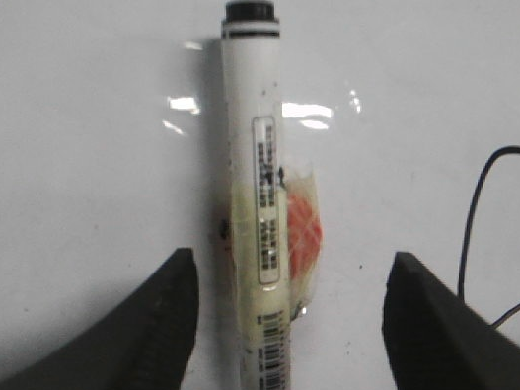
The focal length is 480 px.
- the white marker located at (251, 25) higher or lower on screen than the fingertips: higher
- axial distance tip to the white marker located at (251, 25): 1.8 cm
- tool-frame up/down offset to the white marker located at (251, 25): 5.8 cm up
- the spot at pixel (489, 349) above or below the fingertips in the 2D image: below
